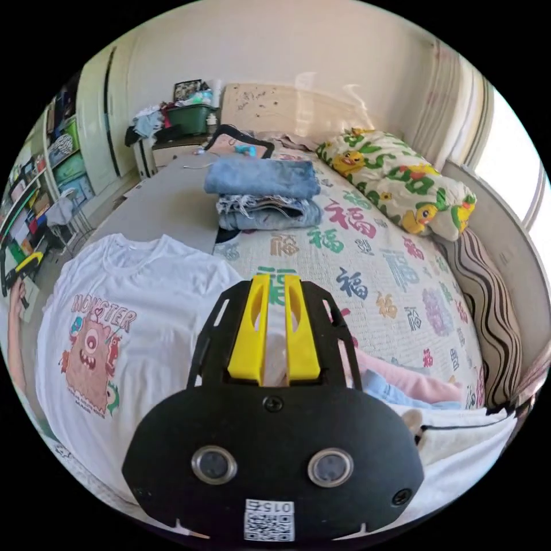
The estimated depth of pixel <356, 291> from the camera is 42.1cm.
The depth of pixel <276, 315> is 35.4cm.
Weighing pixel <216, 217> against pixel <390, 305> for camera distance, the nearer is pixel <390, 305>.
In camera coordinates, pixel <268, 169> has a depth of 48.7cm.
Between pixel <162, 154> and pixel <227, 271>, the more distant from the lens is pixel <162, 154>.
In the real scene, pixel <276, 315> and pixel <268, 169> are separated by 48.3cm, point to point.
